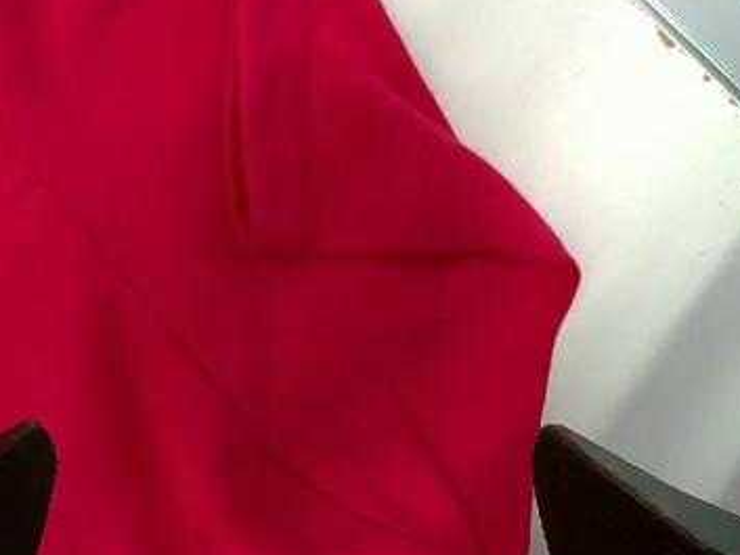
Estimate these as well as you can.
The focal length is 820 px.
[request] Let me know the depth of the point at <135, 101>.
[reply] about 19.0 cm
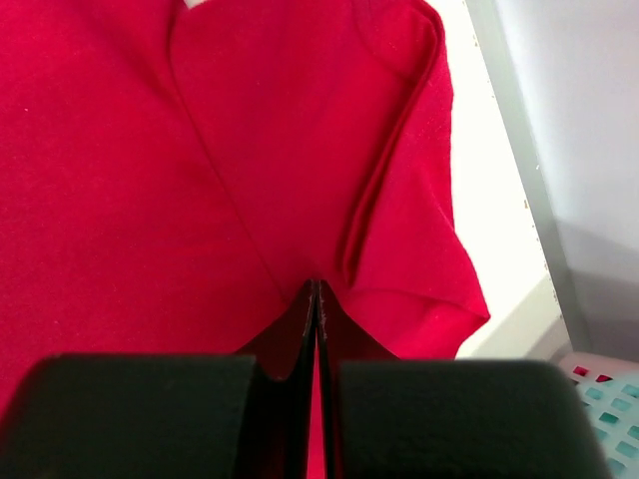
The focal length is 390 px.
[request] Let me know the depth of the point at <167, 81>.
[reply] about 11.0 cm
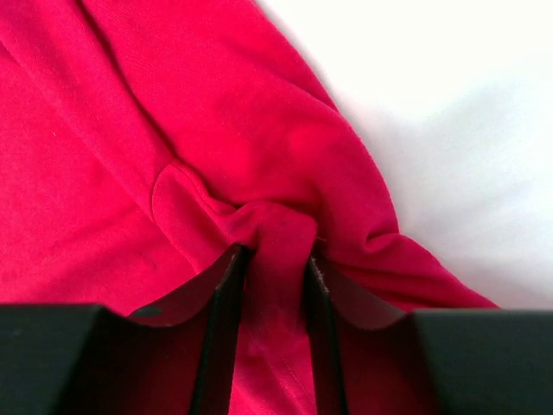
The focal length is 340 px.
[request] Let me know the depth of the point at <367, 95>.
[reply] about 13.3 cm
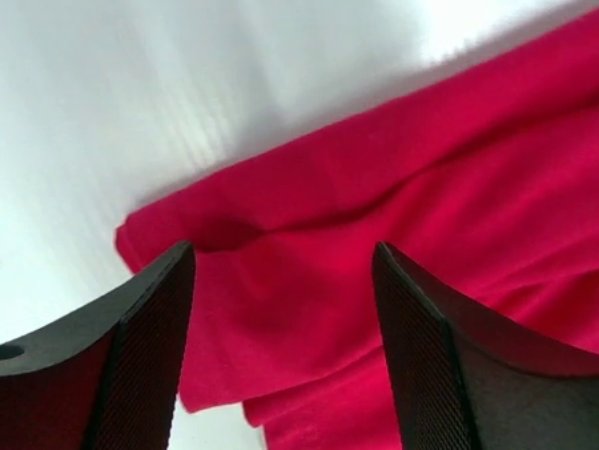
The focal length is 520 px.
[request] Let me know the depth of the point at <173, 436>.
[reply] about 24.0 cm
